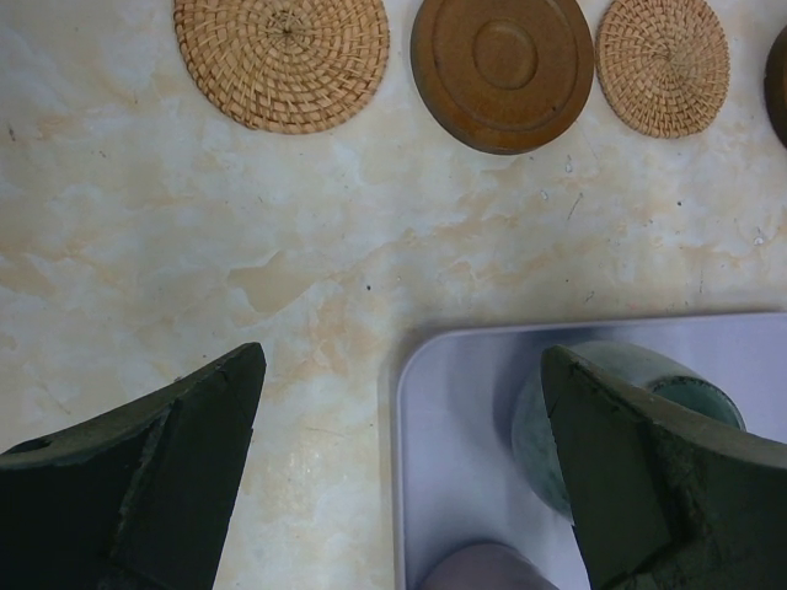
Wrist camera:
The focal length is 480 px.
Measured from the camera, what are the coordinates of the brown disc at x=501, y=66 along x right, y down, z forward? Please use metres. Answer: 0.057, -0.129, 0.269
